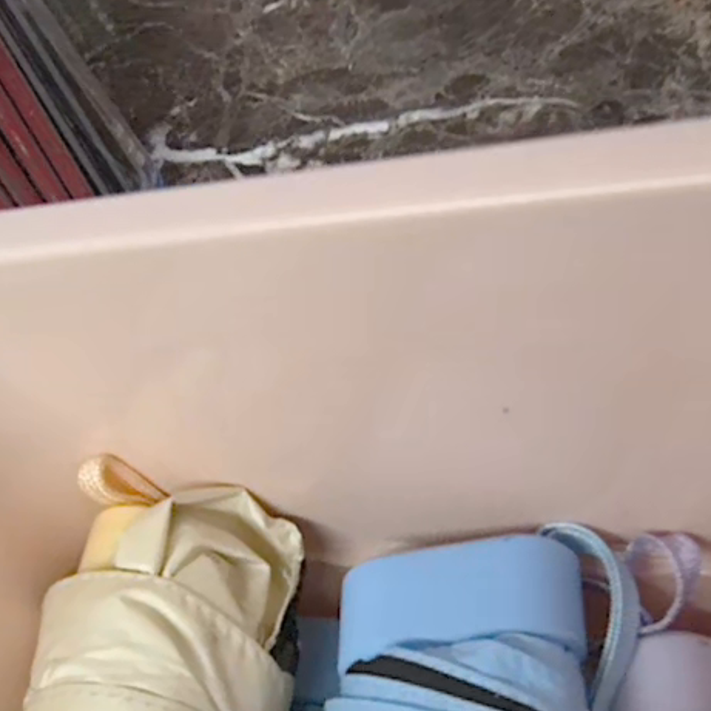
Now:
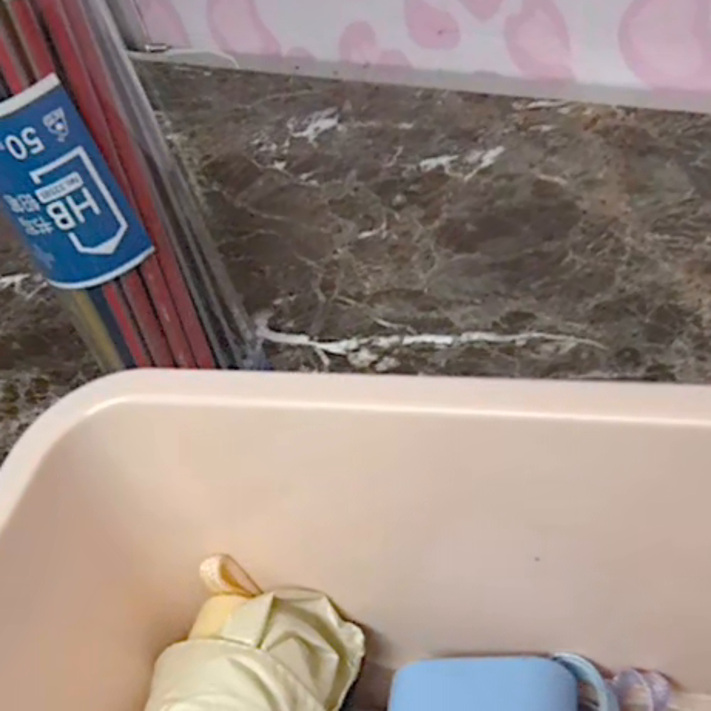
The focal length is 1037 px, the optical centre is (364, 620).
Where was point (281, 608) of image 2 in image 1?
[186, 516]
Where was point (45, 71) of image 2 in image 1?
out of view
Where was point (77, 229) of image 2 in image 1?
out of view
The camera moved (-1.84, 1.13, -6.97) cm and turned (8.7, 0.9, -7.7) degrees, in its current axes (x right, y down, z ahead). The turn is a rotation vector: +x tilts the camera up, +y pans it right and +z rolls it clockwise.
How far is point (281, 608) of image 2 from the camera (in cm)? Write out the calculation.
In image 1: (186, 516)
Lens distortion: small
Corrected for the turn = (186, 516) rotated by (-8.7, -0.9, 7.7) degrees = (175, 649)
Shift in x = 175 − 281 = -106 px
Pixels from centre = 175 − 364 = -189 px
Depth = (focal length × move right − pixels from centre × move ahead) / shift = (1037 × (-1.84) − (-189) × (-6.97)) / (-106) = (-1908.08 − 1317.33) / (-106) = -3225.41 / (-106) = 30.4 cm
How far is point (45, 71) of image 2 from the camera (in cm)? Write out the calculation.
In image 1: out of view, so can't triangulate
Depth ≈ 34.3 cm
